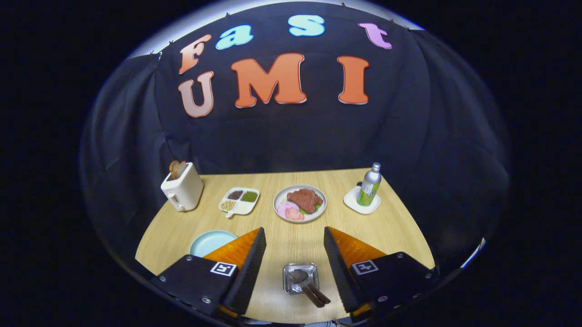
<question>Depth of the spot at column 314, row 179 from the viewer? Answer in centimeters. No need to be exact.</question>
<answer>About 76 cm.</answer>
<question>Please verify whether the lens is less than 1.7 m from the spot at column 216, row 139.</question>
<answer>Yes</answer>
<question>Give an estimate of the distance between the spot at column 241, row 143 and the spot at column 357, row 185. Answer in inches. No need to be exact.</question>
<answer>Around 26 in, point to point.</answer>
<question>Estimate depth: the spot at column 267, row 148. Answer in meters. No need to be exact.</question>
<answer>It's 0.80 m away.</answer>
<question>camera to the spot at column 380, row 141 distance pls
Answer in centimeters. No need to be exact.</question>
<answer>The depth is 71 cm.</answer>
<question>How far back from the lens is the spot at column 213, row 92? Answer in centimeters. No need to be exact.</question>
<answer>That's 59 cm.</answer>
